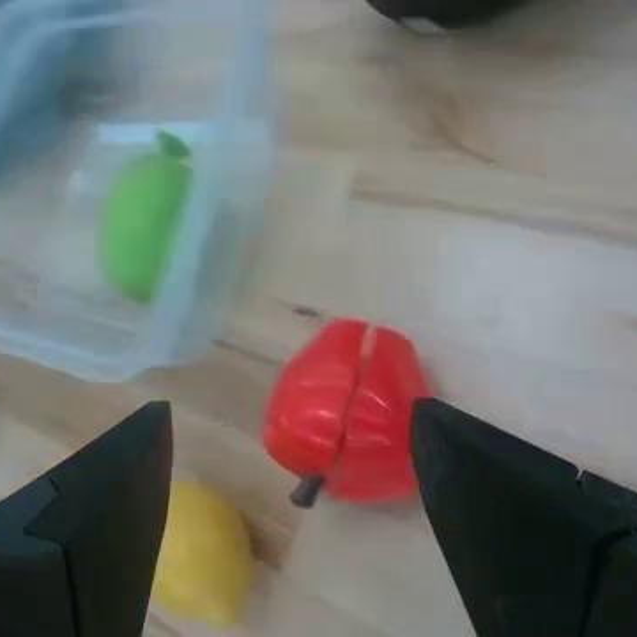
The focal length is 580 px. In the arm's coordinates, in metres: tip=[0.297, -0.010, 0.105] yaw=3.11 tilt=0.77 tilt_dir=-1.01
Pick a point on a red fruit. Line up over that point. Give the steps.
Red fruit: pixel (344, 430)
Going straight down, the gripper lands at: (397, 440)
Offset right in the picture ≈ -0.015 m
Offset up in the picture ≈ 0.004 m
Picture right, in the arm's axes = (cos(yaw), sin(yaw)) = (cos(3.11), sin(3.11)) = (-1.000, 0.032)
Picture up, in the arm's axes = (-sin(yaw), cos(yaw)) = (-0.032, -1.000)
Move = offset right · picture right + offset up · picture up = -0.015 · (-1.000, 0.032) + 0.004 · (-0.032, -1.000) = (0.015, -0.004) m
Goal = tip + move = (0.297, -0.010) + (0.015, -0.004) = (0.312, -0.014) m
Distance to move = √(0.015² + (-0.004)²) = 0.016 m
Lined up before the move (within 0.02 m)? 0.016 < 0.02, so yes
